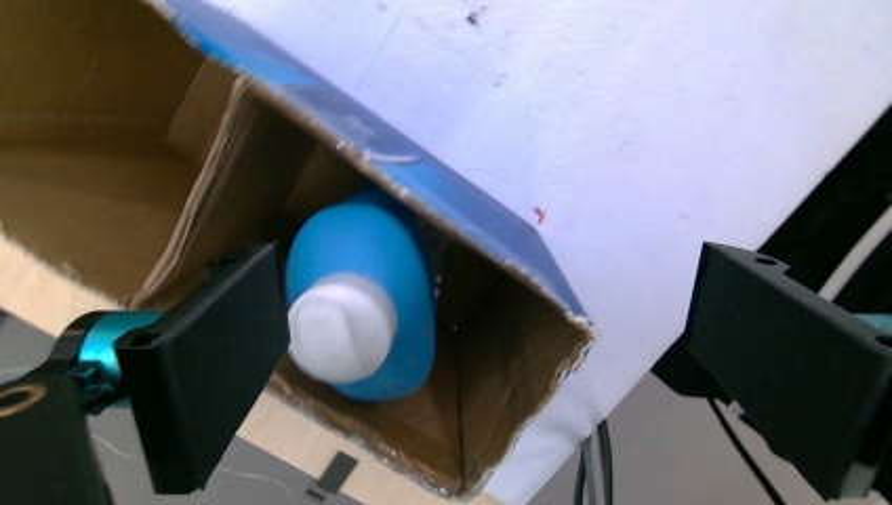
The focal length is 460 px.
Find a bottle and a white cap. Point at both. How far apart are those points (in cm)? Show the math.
Bottle: at (358, 270), depth ≈ 14.6 cm
White cap: at (341, 314), depth ≈ 12.9 cm
Difference in the image plane ≈ 1.2 cm
Depth difference = 14.6 - 12.9 = 1.7 cm
Distance = √(difference in the image plane² + depth difference²) = √(1.2² + 1.7²) = 2.1 cm
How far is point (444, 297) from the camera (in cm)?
33.8
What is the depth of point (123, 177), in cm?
23.7
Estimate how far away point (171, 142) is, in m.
0.307
